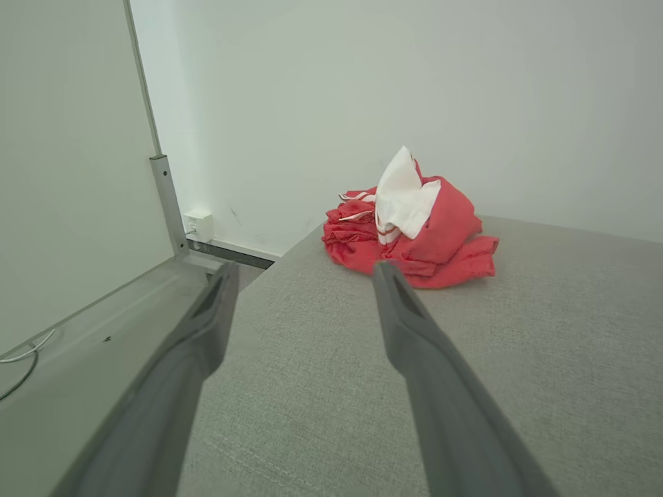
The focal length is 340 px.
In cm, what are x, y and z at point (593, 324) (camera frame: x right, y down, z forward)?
(23.2, 6.7, 30.3)

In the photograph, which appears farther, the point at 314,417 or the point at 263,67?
the point at 263,67

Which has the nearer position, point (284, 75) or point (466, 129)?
point (466, 129)

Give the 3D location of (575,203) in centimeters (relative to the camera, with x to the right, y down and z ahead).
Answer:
(46.1, -8.4, 65.9)

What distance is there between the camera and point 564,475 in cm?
20.7

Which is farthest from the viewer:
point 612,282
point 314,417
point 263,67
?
point 263,67

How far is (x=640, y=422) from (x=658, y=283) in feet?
0.620

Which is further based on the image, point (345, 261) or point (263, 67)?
point (263, 67)

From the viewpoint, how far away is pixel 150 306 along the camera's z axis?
91.7 cm

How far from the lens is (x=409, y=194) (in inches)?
16.08

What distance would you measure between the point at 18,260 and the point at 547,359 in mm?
886

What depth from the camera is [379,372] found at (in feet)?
0.899

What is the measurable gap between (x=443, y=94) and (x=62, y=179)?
815 millimetres

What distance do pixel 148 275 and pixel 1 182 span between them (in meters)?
0.437

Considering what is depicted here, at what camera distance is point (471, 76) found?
25.60 inches

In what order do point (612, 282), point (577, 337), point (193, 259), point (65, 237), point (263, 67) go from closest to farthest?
point (577, 337) < point (612, 282) < point (65, 237) < point (263, 67) < point (193, 259)

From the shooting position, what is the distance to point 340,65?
0.735m

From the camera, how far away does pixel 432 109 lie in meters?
0.697

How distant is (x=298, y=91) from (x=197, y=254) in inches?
24.23

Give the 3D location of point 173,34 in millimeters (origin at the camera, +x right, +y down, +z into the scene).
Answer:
(-420, -575, 866)

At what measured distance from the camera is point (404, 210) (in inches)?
13.94

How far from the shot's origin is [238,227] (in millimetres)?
1046

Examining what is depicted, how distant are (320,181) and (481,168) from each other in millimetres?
366
